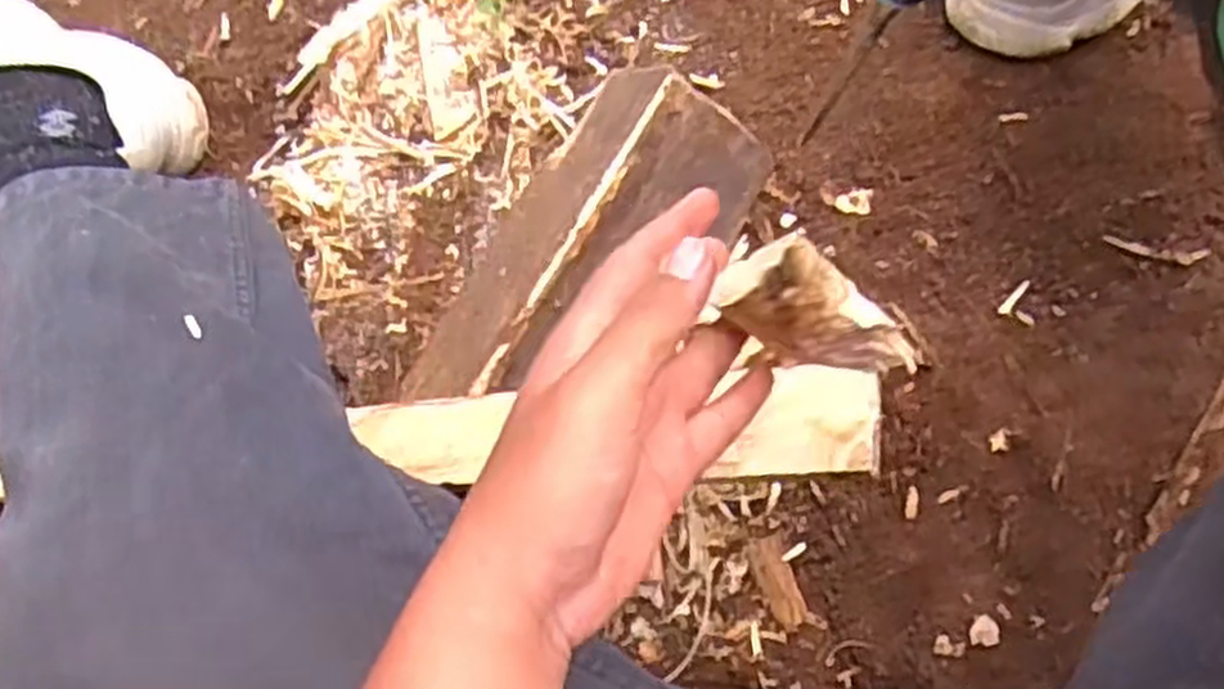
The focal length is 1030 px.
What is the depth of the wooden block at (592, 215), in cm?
58.2
